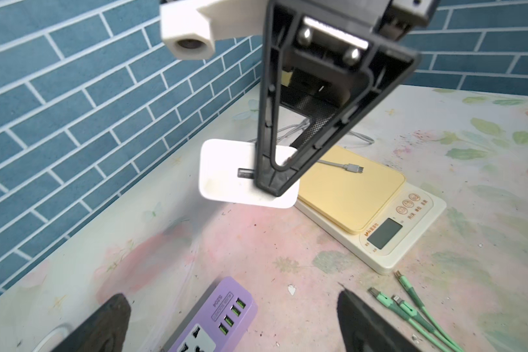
> How much more must the gripper move forward for its fingers to be level with the purple power strip? Answer in m. Answer in a sentence.
That'd be 0.092 m.
> To line the hand up with the purple power strip, how far left or right, and how far up or down? Answer in m. Answer in a sentence.
0.008 m to the left and 0.165 m down should do it.
> Lateral offset, tool tip to the white charger block seen at column 227, row 156? Answer in m. Tell me briefly.
Looks like 0.003 m to the left.
